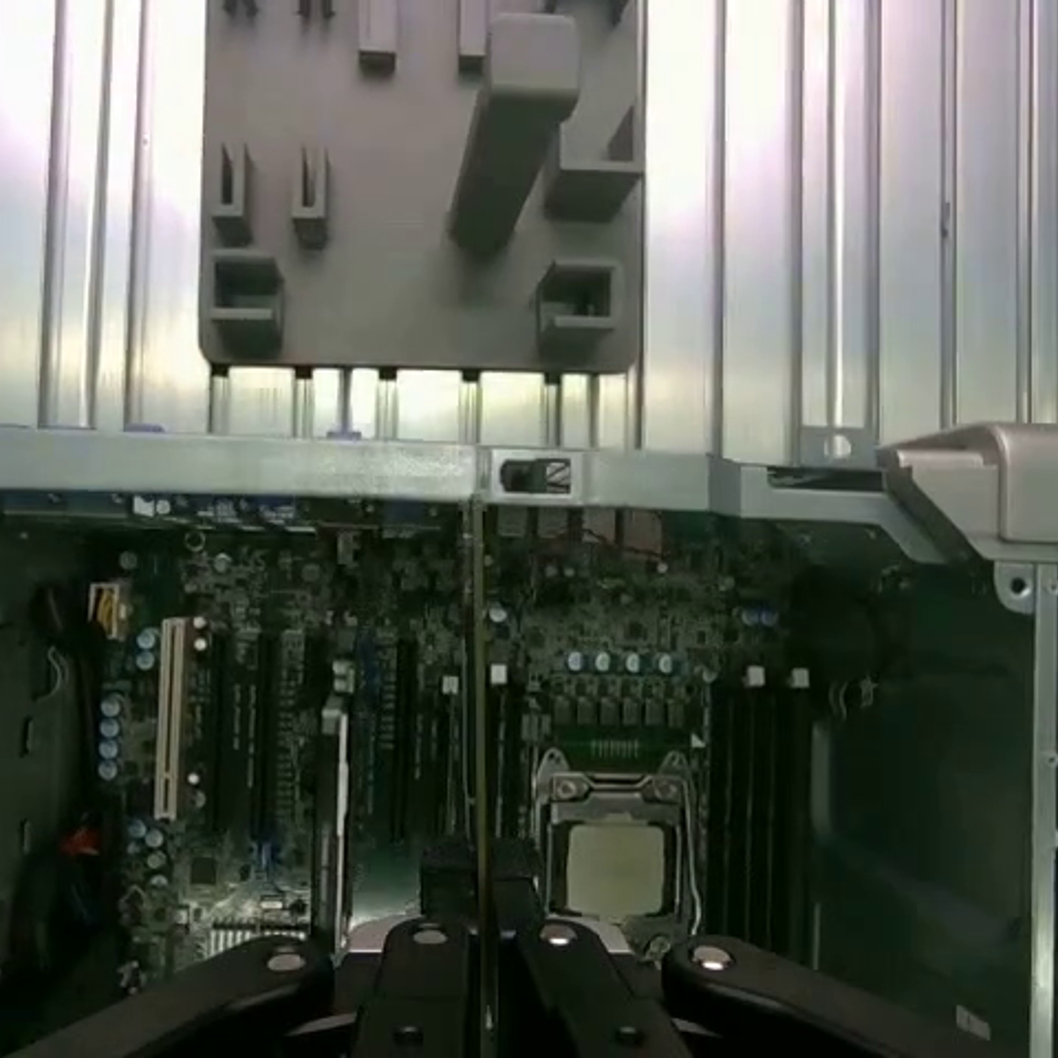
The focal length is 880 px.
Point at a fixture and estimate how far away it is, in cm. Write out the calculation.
Position in the image: (380, 243)
Opposite edges: (204, 180), (640, 188)
Span in pixels = sqrt((640 - 204)**2 + (188 - 180)**2) = 436 px
Actual span ~ 19.5 cm
Distance from the camera = focal length * actual span / span in pixels = 880 * 19.5 / 436 = 39.4 cm
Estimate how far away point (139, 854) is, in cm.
38.4
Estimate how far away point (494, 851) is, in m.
0.155
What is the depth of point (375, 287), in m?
0.411
